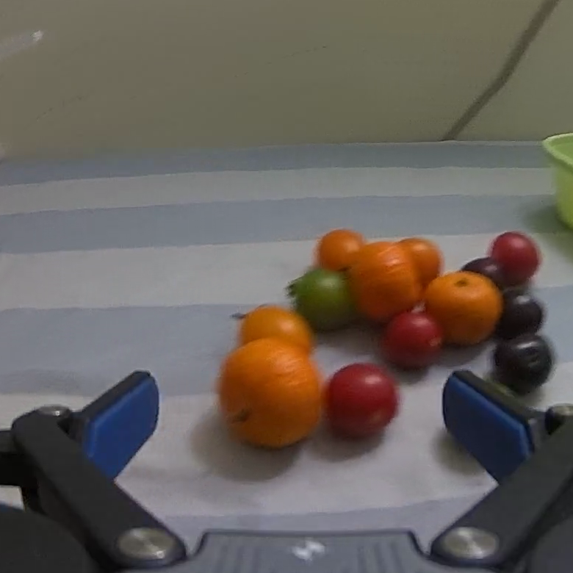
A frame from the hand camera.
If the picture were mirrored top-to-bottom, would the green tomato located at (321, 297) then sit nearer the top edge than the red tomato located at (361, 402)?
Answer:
no
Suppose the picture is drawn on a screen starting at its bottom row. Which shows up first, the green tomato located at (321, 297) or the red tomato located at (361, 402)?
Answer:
the red tomato
